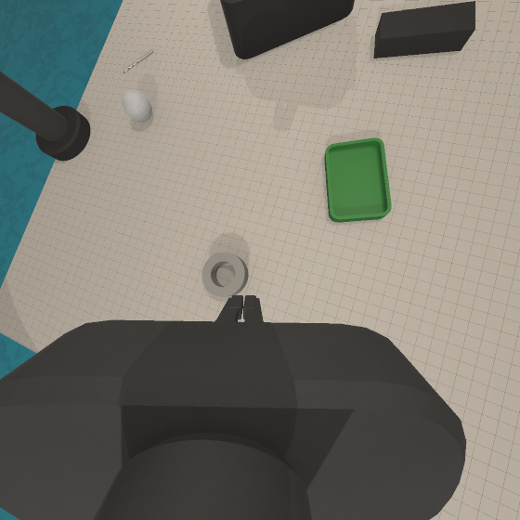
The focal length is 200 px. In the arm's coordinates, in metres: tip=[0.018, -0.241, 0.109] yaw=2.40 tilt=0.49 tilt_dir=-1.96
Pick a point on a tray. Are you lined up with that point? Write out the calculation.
Tray: at (357, 180)
Where the gripper would land: (270, 294)
Offset right in the image: about 0.107 m
Offset up in the image: about 0.141 m
Image right, in the arm's axes = (cos(yaw), sin(yaw)) = (cos(2.40), sin(2.40)) = (-0.737, 0.675)
Image up, in the arm's axes = (-sin(yaw), cos(yaw)) = (-0.675, -0.737)
Move = offset right * image right + offset up * image up = 0.107 * (-0.737, 0.675) + 0.141 * (-0.675, -0.737) = (-0.174, -0.032) m
Goal = tip + move = (0.018, -0.241) + (-0.174, -0.032) = (-0.156, -0.273) m
Distance to move = sqrt((-0.174)^2 + (-0.032)^2) = 0.177 m
Lined up (within 0.02 m)? 0.177 >= 0.02, so no
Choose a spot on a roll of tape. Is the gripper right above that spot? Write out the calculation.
Roll of tape: at (213, 272)
Where the gripper would land: (270, 294)
Offset right in the image: about -0.073 m
Offset up in the image: about 0.027 m
Image right, in the arm's axes = (cos(yaw), sin(yaw)) = (cos(2.40), sin(2.40)) = (-0.737, 0.675)
Image up, in the arm's axes = (-sin(yaw), cos(yaw)) = (-0.675, -0.737)
Move = offset right * image right + offset up * image up = -0.073 * (-0.737, 0.675) + 0.027 * (-0.675, -0.737) = (0.036, -0.069) m
Goal = tip + move = (0.018, -0.241) + (0.036, -0.069) = (0.054, -0.310) m
Distance to move = sqrt(0.036^2 + (-0.069)^2) = 0.078 m
Lined up (within 0.02 m)? 0.078 >= 0.02, so no
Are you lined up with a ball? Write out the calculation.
Ball: at (136, 106)
Where the gripper would land: (270, 294)
Offset right in the image: about -0.196 m
Offset up in the image: about 0.268 m
Image right, in the arm's axes = (cos(yaw), sin(yaw)) = (cos(2.40), sin(2.40)) = (-0.737, 0.675)
Image up, in the arm's axes = (-sin(yaw), cos(yaw)) = (-0.675, -0.737)
Move = offset right * image right + offset up * image up = -0.196 * (-0.737, 0.675) + 0.268 * (-0.675, -0.737) = (-0.036, -0.330) m
Goal = tip + move = (0.018, -0.241) + (-0.036, -0.330) = (-0.018, -0.571) m
Distance to move = sqrt((-0.036)^2 + (-0.330)^2) = 0.332 m
Lined up (within 0.02 m)? 0.332 >= 0.02, so no
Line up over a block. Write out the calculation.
Block: at (424, 30)
Where the gripper would land: (270, 294)
Offset right in the image: about 0.186 m
Offset up in the image: about 0.317 m
Image right, in the arm's axes = (cos(yaw), sin(yaw)) = (cos(2.40), sin(2.40)) = (-0.737, 0.675)
Image up, in the arm's axes = (-sin(yaw), cos(yaw)) = (-0.675, -0.737)
Move = offset right * image right + offset up * image up = 0.186 * (-0.737, 0.675) + 0.317 * (-0.675, -0.737) = (-0.351, -0.108) m
Goal = tip + move = (0.018, -0.241) + (-0.351, -0.108) = (-0.333, -0.349) m
Distance to move = sqrt((-0.351)^2 + (-0.108)^2) = 0.367 m
Lined up before moving (within 0.02 m)? 0.367 >= 0.02, so no
